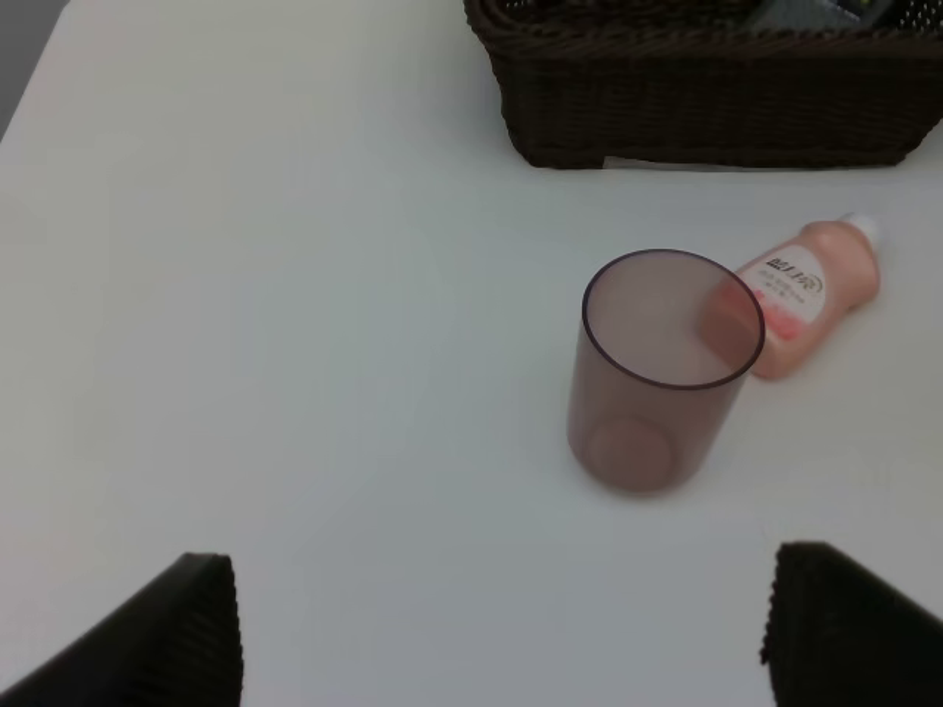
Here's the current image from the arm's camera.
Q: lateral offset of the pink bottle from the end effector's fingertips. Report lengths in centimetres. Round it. right 15 cm
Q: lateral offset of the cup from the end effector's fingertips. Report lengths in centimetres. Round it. right 8 cm
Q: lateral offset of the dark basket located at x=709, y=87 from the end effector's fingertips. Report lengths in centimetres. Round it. right 12 cm
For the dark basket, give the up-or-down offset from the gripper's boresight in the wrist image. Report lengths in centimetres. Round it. up 2 cm
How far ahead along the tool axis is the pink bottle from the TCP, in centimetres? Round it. around 30 cm
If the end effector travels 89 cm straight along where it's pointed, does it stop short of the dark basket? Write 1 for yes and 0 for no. 0
